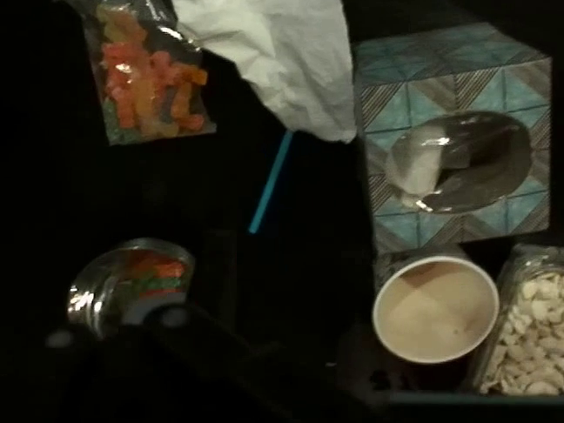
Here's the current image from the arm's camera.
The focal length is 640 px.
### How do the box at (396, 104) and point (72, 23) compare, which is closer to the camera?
That's the box at (396, 104).

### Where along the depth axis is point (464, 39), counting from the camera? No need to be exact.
It's 42 centimeters away.

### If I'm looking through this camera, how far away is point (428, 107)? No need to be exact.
Roughly 37 centimeters from the viewpoint.

